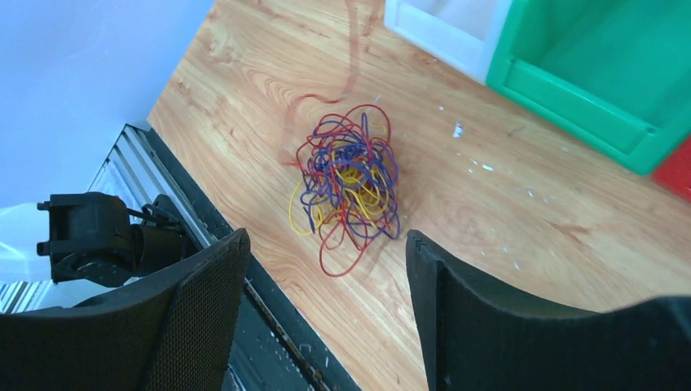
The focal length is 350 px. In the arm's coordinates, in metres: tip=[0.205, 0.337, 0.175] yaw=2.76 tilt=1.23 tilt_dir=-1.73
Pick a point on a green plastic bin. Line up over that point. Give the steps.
Green plastic bin: pixel (591, 61)
Spot straight below the gripper: (440, 269)
Error right in the image ≈ 0.127 m
Error up in the image ≈ 0.145 m
Image right, in the arm's axes = (cos(yaw), sin(yaw)) = (cos(2.76), sin(2.76)) = (-0.928, 0.372)
Image up, in the arm's axes = (-sin(yaw), cos(yaw)) = (-0.372, -0.928)
Move = error right × image right + error up × image up = 0.127 × (-0.928, 0.372) + 0.145 × (-0.372, -0.928) = (-0.172, -0.087) m
Target = tip + move = (0.205, 0.337) + (-0.172, -0.087) = (0.033, 0.250) m
Distance to move = √((-0.172)² + (-0.087)²) = 0.193 m
Lined up before the move (within 0.02 m)? 0.193 ≥ 0.02, so no
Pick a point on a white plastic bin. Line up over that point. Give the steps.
White plastic bin: pixel (454, 28)
Spot straight below the gripper: (440, 269)
Error right in the image ≈ 0.041 m
Error up in the image ≈ 0.180 m
Image right, in the arm's axes = (cos(yaw), sin(yaw)) = (cos(2.76), sin(2.76)) = (-0.928, 0.372)
Image up, in the arm's axes = (-sin(yaw), cos(yaw)) = (-0.372, -0.928)
Move = error right × image right + error up × image up = 0.041 × (-0.928, 0.372) + 0.180 × (-0.372, -0.928) = (-0.105, -0.152) m
Target = tip + move = (0.205, 0.337) + (-0.105, -0.152) = (0.100, 0.185) m
Distance to move = √((-0.105)² + (-0.152)²) = 0.185 m
Lined up before the move (within 0.02 m)? 0.185 ≥ 0.02, so no
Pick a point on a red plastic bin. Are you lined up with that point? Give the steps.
Red plastic bin: pixel (672, 173)
Spot straight below the gripper: (440, 269)
Error right in the image ≈ 0.145 m
Error up in the image ≈ 0.043 m
Image right, in the arm's axes = (cos(yaw), sin(yaw)) = (cos(2.76), sin(2.76)) = (-0.928, 0.372)
Image up, in the arm's axes = (-sin(yaw), cos(yaw)) = (-0.372, -0.928)
Move = error right × image right + error up × image up = 0.145 × (-0.928, 0.372) + 0.043 × (-0.372, -0.928) = (-0.151, 0.014) m
Target = tip + move = (0.205, 0.337) + (-0.151, 0.014) = (0.054, 0.351) m
Distance to move = √((-0.151)² + 0.014²) = 0.152 m
Lined up (within 0.02 m)? 0.152 ≥ 0.02, so no
